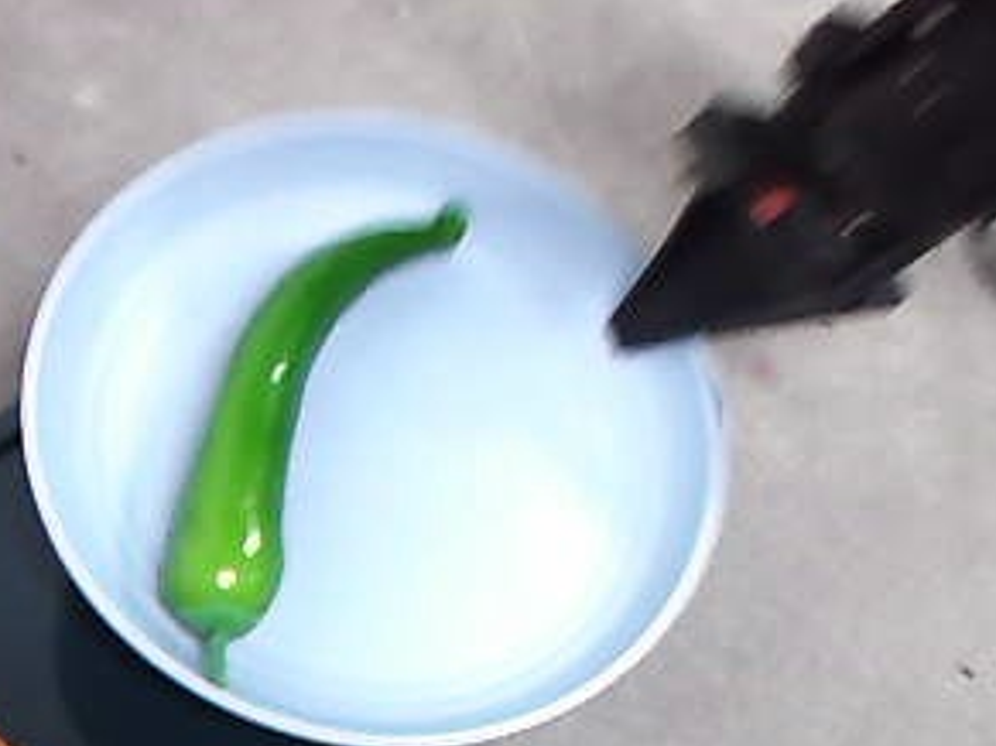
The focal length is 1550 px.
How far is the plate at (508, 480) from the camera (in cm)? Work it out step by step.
True size ≈ 20.2 cm
Edges: (25, 431), (720, 431)
Apparent size = 720 − 25 = 695 px
Depth = focal length × true size / apparent size = 1550 × 20.2 / 695 = 45.1 cm
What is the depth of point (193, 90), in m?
0.586
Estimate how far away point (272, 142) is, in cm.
48.9
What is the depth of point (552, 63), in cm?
62.8
